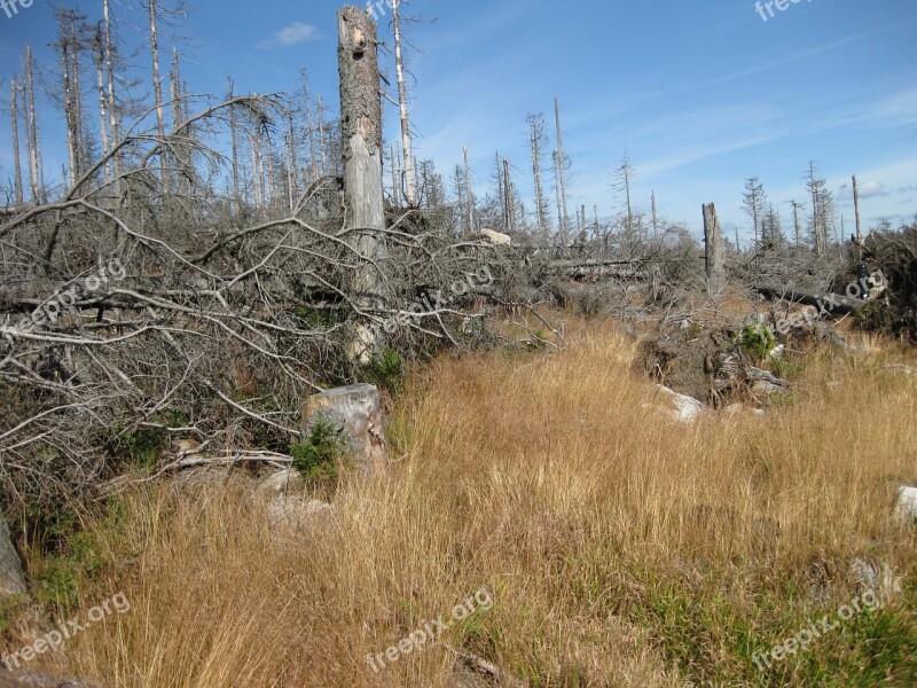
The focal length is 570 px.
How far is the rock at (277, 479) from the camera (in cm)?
430.9
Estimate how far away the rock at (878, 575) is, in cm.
279.0
